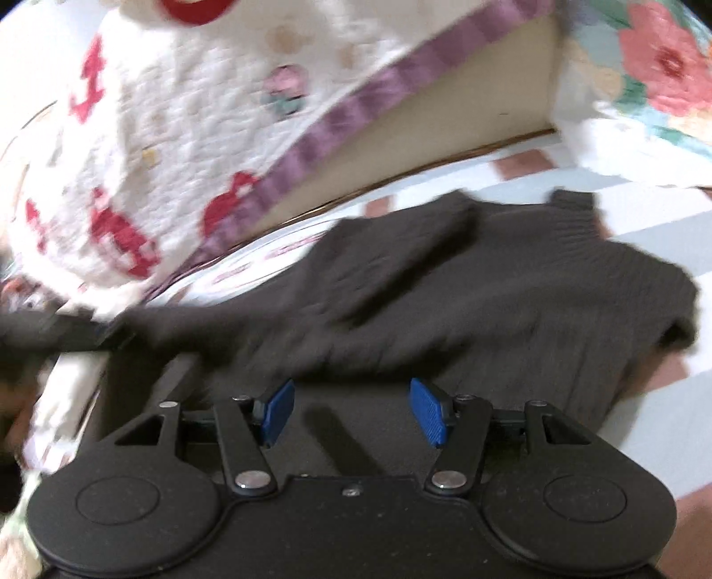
what is distance of pixel (445, 258) to the camera
I need it in inches. Answer in JSON. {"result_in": 9.8}
the depth at pixel (457, 96)? I need it in inches. Answer in JSON. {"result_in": 13.6}
Please identify which of pixel (337, 150) and pixel (117, 242) is nearest the camera. Answer in JSON. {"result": "pixel (337, 150)"}
Compare the depth of pixel (395, 178) and pixel (508, 185). Which is farther? Answer in JSON. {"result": "pixel (395, 178)"}
Straight-line distance, pixel (508, 185) to pixel (337, 150)? I need it in inches. Answer in JSON. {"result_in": 9.2}
how far pixel (445, 258) from pixel (395, 178)
I need it in inches. Answer in JSON. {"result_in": 9.6}
Calculate the distance from pixel (457, 96) to pixel (508, 147). I need it in inches. Answer in JSON. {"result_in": 3.9}
